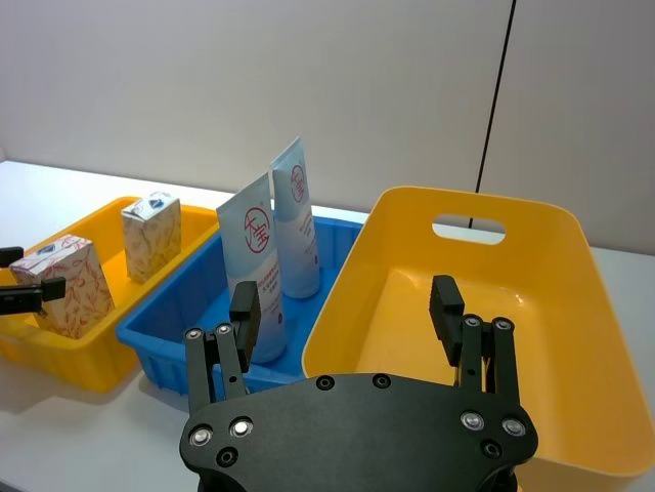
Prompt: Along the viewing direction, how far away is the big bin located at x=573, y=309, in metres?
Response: 0.354 metres

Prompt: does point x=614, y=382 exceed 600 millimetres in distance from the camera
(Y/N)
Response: N

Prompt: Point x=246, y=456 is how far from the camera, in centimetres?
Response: 10.4 centimetres

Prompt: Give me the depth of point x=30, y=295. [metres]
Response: 0.307 metres

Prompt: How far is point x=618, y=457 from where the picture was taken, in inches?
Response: 8.9 inches

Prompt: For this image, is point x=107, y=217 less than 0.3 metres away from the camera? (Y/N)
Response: N

